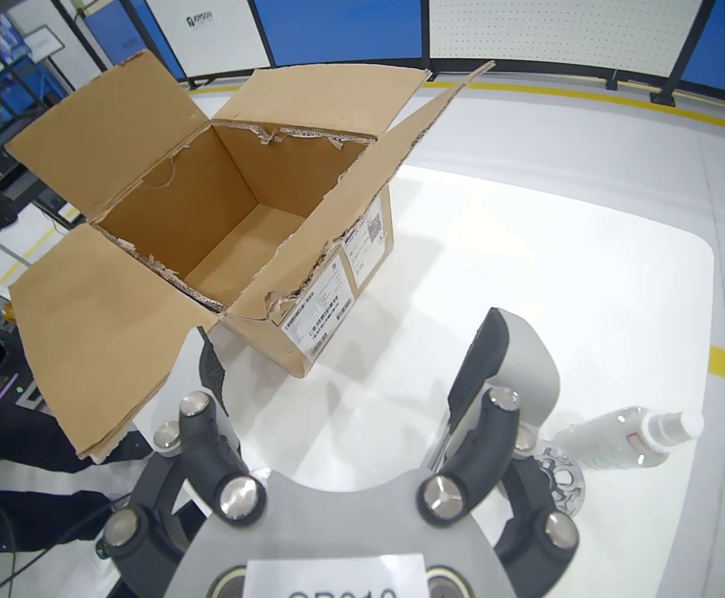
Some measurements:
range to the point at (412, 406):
29.4 centimetres
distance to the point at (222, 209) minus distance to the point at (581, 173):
-76.3 centimetres
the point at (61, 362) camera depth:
20.9 centimetres
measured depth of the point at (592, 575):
20.0 centimetres
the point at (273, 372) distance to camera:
34.9 centimetres
